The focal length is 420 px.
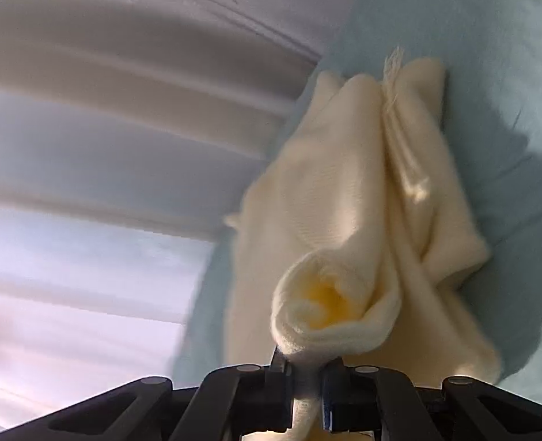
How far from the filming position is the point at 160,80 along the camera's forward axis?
17.54 inches

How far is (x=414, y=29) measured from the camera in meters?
0.228

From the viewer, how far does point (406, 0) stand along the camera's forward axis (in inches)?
9.51

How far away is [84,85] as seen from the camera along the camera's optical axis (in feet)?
1.419

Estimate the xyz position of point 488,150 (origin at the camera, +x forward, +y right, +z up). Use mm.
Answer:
(156, 86, 29)

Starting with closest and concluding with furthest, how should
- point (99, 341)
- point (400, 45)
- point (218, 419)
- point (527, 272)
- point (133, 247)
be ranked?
point (218, 419) < point (527, 272) < point (400, 45) < point (133, 247) < point (99, 341)

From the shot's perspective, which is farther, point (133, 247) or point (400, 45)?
point (133, 247)

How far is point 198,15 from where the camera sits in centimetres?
42.3

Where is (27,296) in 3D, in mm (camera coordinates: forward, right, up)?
(652, -419, -124)

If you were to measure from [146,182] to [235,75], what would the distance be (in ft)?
0.640

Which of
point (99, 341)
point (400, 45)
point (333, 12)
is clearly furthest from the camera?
point (99, 341)

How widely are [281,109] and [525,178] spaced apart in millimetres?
380

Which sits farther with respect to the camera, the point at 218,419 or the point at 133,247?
the point at 133,247

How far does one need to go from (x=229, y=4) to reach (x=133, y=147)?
21.1 cm

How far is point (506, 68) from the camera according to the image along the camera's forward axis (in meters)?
0.152

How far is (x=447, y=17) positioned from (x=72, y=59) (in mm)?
376

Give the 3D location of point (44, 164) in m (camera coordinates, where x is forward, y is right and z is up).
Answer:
(0.501, -0.292, 0.075)

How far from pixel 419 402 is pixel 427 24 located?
21.1 cm

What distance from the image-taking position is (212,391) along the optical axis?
81 millimetres

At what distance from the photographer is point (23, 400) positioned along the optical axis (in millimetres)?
763

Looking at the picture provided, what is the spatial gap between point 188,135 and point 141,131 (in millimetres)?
58

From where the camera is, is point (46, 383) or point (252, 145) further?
point (46, 383)

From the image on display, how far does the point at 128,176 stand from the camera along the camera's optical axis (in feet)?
1.803
